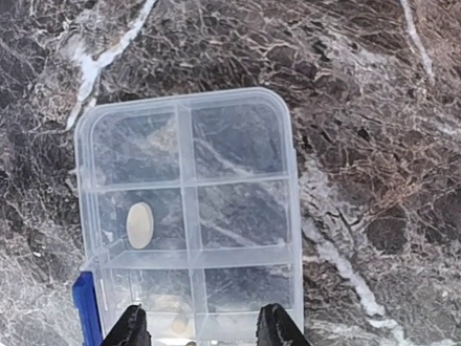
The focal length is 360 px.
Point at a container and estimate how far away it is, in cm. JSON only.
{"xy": [209, 158], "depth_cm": 12.2}
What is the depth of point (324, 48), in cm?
11.7
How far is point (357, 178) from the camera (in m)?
0.114
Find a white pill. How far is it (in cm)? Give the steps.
Pixel: (139, 217)
Edges: (140, 202), (140, 249)
Apparent span = 249 - 202 = 47 px
Physical span: about 1.6 cm
Depth = focal length * physical span / apparent span = 360 * 1.6 / 47 = 12.3 cm
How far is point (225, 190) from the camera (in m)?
0.121
